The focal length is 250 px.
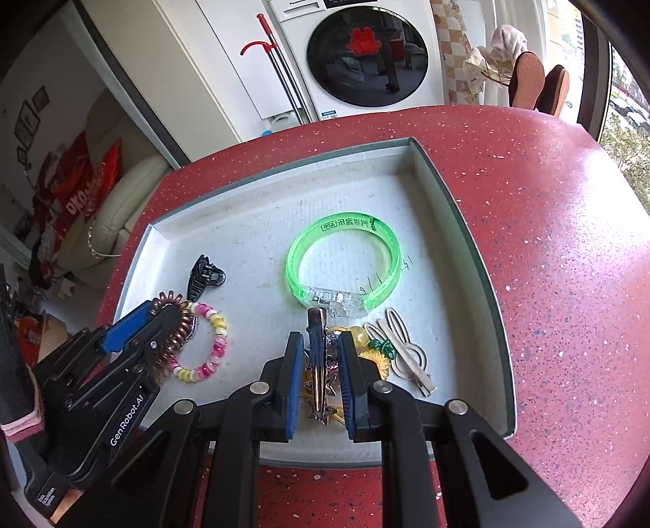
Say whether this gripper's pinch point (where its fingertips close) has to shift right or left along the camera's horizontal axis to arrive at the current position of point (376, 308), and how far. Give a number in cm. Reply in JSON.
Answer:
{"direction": "right", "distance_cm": 3.4}

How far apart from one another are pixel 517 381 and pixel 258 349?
0.17 m

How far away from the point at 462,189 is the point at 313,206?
0.426 feet

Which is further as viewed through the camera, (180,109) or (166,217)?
(180,109)

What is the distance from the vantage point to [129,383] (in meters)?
0.09

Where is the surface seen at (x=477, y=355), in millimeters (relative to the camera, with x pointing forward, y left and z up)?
(111, -86, -42)

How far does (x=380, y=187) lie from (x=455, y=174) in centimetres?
7.3

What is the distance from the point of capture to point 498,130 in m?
0.20

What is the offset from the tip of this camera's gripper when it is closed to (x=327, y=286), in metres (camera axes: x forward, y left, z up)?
(0.036, -0.005, 0.030)

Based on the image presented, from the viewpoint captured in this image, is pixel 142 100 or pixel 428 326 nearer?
pixel 428 326

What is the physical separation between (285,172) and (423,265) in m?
0.14

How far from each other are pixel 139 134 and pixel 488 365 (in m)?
1.48

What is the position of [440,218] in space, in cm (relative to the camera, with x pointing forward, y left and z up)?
(15.2, -8.3, 4.0)

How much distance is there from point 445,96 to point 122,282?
1.35 metres

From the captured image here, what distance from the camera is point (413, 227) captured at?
0.17 m

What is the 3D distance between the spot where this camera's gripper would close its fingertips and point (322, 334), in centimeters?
0.6

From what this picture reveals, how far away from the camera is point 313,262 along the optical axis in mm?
178

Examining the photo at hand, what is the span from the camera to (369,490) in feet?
0.32

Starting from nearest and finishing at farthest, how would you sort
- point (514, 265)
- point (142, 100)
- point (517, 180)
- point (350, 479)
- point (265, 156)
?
point (350, 479)
point (514, 265)
point (517, 180)
point (265, 156)
point (142, 100)

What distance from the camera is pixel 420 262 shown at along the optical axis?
15.3 centimetres

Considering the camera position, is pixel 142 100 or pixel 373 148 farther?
pixel 142 100

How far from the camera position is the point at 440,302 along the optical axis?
136 millimetres

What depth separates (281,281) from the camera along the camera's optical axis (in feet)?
0.59

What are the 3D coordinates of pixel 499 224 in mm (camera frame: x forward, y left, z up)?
(150, -137, 40)

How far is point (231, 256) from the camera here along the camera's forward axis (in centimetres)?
20.8

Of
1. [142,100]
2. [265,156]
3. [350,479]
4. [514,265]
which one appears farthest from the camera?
[142,100]

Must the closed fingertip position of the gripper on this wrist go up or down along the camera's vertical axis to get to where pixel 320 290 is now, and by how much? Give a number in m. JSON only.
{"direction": "up", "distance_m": 0.029}
